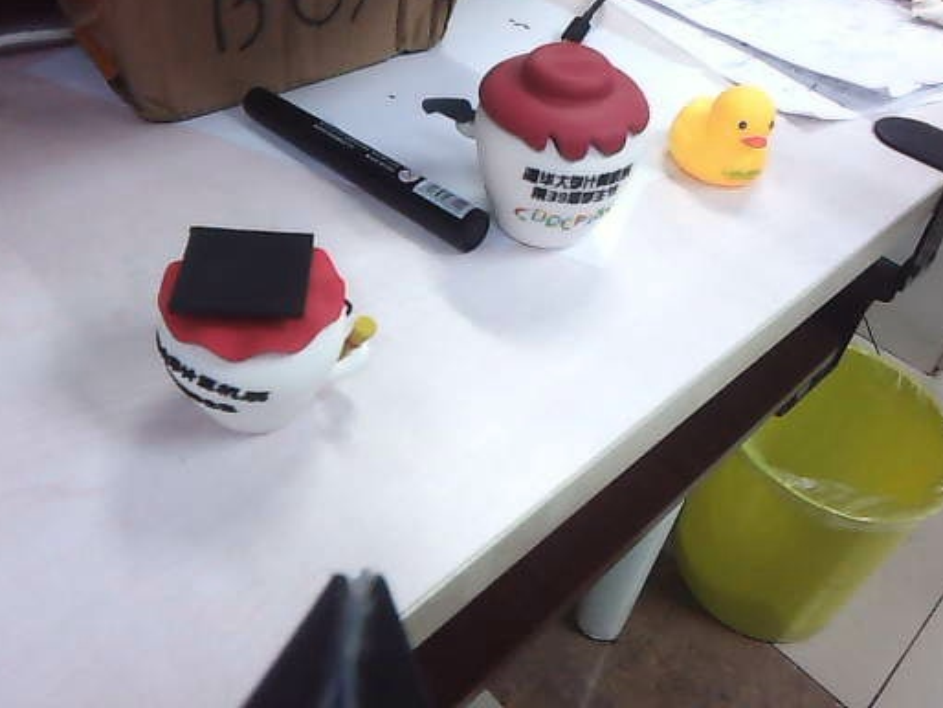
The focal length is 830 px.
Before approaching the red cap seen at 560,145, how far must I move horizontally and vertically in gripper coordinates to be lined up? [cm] To line the gripper up with the red cap seen at 560,145 in its own frame, it should move 4.8 cm right and 2.3 cm down.
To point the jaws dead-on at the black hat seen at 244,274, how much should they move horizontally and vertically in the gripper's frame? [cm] In the gripper's frame, pointing the fingers straight at the black hat seen at 244,274 calls for a shift of 4.6 cm left and 3.1 cm down.
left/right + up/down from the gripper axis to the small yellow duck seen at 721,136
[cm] Move 13.1 cm right and 4.9 cm down.
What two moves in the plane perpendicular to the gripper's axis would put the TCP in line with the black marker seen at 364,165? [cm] The gripper should go 2.6 cm left and 5.2 cm down.
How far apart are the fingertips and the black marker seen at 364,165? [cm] Approximately 26.8 cm.
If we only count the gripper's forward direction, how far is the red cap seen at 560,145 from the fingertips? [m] Approx. 0.209 m.
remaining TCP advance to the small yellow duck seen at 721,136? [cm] About 29.1 cm.
